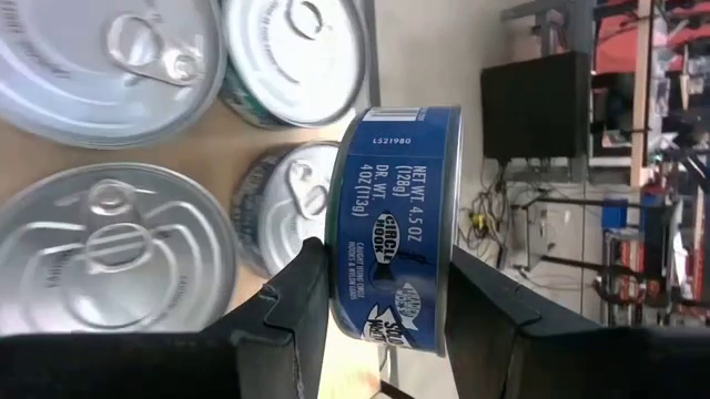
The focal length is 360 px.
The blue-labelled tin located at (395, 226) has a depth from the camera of 93 mm.
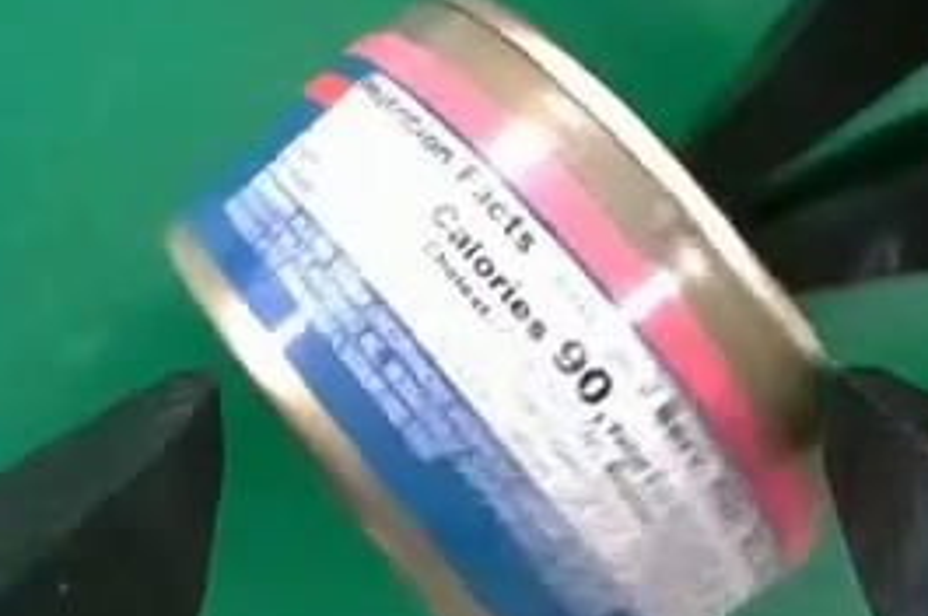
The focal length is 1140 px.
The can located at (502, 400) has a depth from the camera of 103 mm.
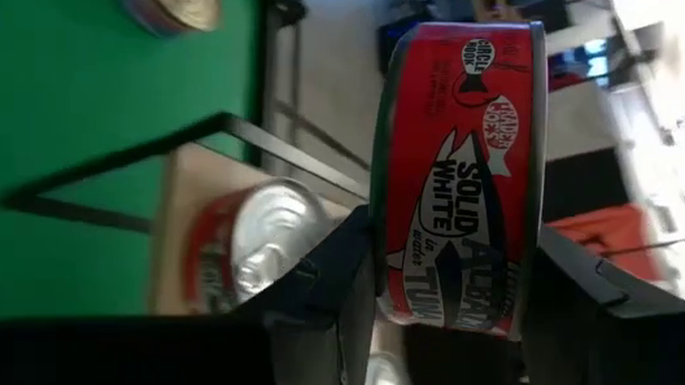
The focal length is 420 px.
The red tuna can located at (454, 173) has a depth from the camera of 81 mm.
